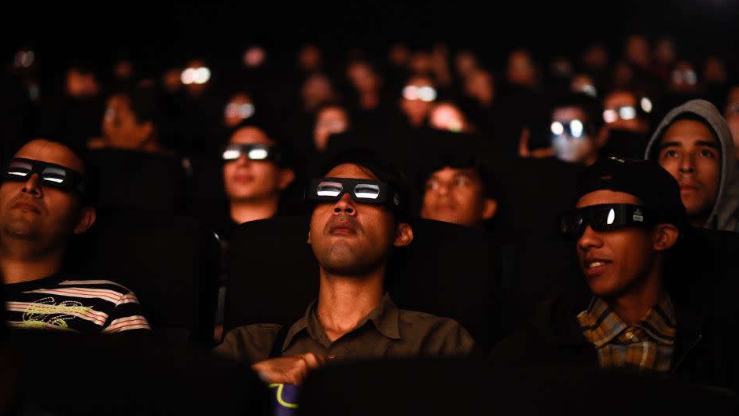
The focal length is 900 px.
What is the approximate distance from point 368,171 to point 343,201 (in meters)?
0.15

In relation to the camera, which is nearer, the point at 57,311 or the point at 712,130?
the point at 57,311

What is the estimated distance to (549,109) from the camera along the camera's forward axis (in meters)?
4.67

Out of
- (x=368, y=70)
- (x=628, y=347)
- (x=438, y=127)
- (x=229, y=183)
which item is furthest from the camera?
(x=368, y=70)

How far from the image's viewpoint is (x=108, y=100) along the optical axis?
5456 millimetres

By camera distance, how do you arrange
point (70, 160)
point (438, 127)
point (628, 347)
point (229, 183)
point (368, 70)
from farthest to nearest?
point (368, 70)
point (438, 127)
point (229, 183)
point (70, 160)
point (628, 347)

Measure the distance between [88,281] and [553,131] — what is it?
2524mm

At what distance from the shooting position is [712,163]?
2.92 meters

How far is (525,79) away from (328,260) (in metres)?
6.19

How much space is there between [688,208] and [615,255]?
0.73 meters

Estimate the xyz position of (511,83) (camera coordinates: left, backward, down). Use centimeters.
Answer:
(-130, -827, -114)

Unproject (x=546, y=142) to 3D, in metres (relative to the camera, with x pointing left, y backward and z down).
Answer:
(-0.86, -4.38, -0.32)

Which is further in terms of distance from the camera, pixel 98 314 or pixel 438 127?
pixel 438 127

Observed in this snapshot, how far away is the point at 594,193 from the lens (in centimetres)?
234

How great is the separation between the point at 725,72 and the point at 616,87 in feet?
11.3

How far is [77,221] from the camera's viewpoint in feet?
8.63

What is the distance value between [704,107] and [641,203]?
2.86 ft

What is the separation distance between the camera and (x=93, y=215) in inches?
105

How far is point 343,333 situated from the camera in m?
2.43

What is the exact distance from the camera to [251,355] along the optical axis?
2353 mm

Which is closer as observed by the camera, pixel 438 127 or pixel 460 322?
pixel 460 322

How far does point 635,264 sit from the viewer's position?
7.45 feet

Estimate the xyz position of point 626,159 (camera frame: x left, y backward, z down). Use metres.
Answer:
(-0.69, -2.40, -0.13)
